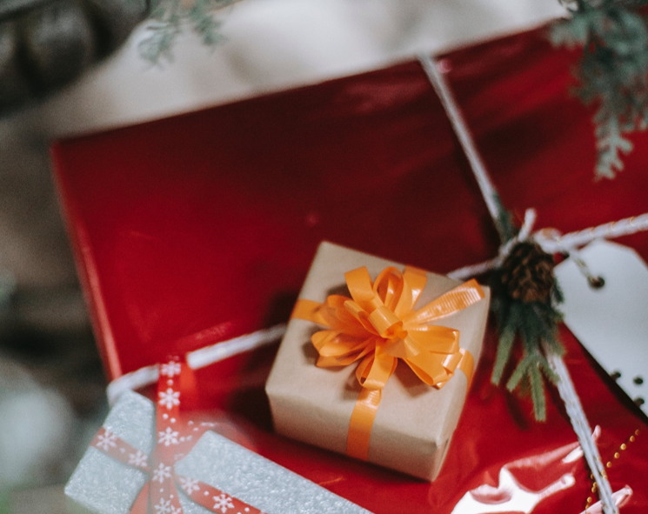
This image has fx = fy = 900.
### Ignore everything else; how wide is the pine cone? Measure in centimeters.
2.6 centimetres.

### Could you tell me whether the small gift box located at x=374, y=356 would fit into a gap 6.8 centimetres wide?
No.

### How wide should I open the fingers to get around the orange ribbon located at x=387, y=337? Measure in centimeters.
8.1 centimetres.

